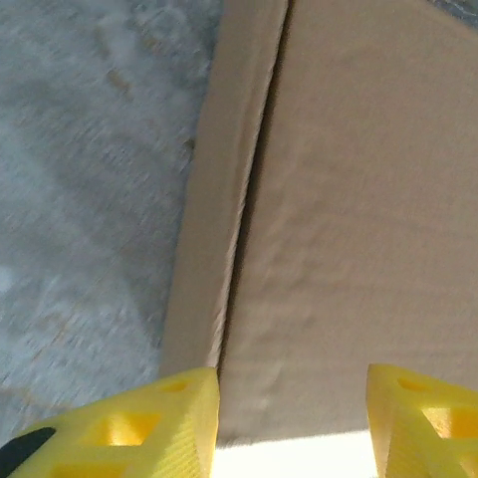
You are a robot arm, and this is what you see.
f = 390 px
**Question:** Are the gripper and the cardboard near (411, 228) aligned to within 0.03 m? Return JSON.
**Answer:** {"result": false}

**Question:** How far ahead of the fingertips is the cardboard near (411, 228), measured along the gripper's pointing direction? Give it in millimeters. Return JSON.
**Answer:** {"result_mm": 72}

